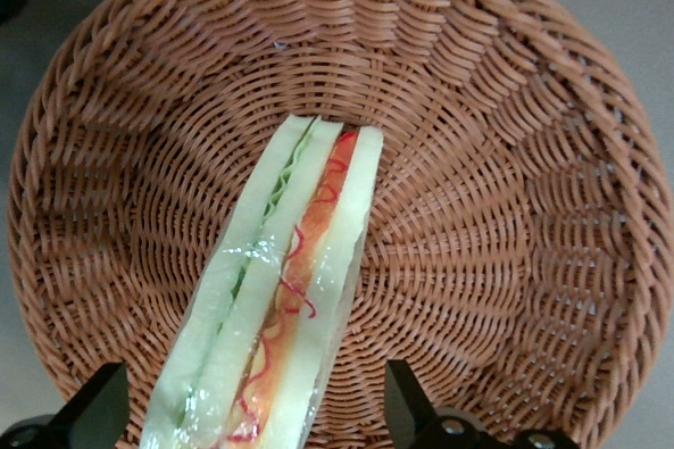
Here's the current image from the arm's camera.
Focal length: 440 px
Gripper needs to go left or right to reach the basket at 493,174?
right

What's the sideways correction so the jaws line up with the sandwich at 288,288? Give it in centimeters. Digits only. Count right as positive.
0.3

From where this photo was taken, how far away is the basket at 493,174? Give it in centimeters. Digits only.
20.9

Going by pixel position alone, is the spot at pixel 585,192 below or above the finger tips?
above

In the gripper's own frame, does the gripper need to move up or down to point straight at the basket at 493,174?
up

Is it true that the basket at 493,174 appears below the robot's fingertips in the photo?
no

